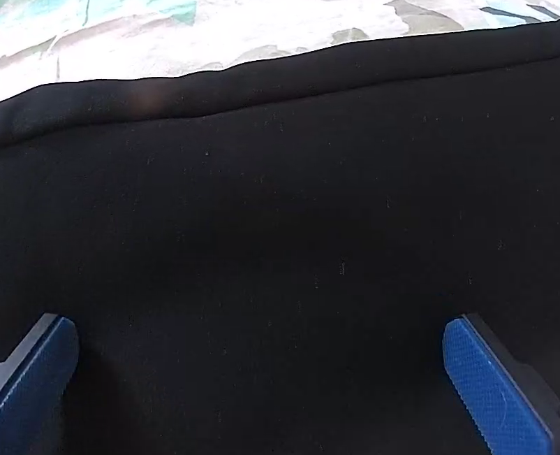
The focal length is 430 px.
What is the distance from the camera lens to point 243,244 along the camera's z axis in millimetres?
110

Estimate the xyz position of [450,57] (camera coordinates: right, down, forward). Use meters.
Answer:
(0.067, -0.064, 0.148)

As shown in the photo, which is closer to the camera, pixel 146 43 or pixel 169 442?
pixel 169 442

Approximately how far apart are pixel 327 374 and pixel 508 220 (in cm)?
7.0

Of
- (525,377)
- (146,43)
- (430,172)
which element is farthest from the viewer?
(146,43)

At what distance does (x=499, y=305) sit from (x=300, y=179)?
6.6 centimetres

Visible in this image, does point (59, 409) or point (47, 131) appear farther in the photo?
point (47, 131)

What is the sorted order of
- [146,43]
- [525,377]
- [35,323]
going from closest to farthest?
[525,377], [35,323], [146,43]

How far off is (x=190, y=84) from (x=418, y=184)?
3.19 inches

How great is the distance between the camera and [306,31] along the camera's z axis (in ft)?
0.540

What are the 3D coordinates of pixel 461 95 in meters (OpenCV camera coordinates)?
(0.065, -0.046, 0.138)

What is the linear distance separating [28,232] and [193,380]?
6.3 cm

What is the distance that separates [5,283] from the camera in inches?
3.96

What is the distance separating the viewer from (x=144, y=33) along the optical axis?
164 mm

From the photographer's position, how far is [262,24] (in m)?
0.167

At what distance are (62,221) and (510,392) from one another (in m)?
0.118

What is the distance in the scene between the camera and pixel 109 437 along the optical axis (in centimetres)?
8.5

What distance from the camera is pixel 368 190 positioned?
4.68 inches

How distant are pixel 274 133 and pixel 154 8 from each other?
10.7 centimetres

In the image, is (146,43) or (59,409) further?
(146,43)

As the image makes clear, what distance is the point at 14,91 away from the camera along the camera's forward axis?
144 mm

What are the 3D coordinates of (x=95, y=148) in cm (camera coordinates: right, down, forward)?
(-5.7, -2.4, 12.2)

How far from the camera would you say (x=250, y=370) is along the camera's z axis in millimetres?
95
